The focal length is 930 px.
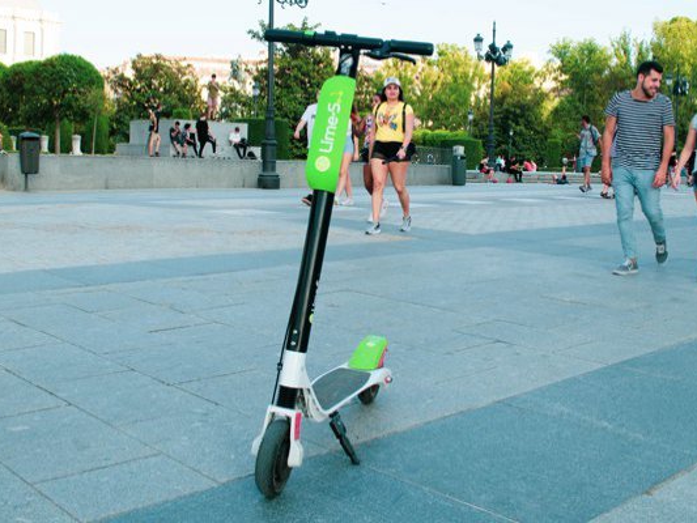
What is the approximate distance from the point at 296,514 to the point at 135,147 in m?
33.9

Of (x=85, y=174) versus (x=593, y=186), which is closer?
(x=85, y=174)

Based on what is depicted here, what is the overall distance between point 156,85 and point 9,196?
181 ft

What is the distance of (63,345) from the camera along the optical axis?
15.7 ft

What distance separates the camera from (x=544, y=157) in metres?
74.8

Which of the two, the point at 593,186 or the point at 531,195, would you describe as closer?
the point at 531,195

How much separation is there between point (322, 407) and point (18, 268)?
5.01 meters

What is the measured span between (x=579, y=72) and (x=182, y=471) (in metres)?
72.2

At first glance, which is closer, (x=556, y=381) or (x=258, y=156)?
(x=556, y=381)

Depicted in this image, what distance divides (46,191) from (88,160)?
5.41ft

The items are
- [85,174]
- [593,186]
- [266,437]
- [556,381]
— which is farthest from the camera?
[593,186]

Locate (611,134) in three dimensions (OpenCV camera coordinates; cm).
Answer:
(229, -111, 814)

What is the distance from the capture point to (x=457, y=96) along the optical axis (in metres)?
79.0

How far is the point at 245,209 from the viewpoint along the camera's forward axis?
46.7 ft

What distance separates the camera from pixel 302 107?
2325 inches

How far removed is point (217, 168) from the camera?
2256 cm

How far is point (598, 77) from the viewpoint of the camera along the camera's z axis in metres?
69.1

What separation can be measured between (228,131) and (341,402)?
102ft

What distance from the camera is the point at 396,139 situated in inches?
413

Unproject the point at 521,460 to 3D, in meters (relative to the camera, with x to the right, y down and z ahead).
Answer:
(0.61, 0.70, 3.28)

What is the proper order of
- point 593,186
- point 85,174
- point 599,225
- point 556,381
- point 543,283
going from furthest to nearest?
point 593,186 > point 85,174 > point 599,225 > point 543,283 > point 556,381

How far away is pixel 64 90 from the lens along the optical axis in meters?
62.3

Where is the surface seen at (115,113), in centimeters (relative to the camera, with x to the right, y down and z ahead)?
(-1770, -1129, 7098)
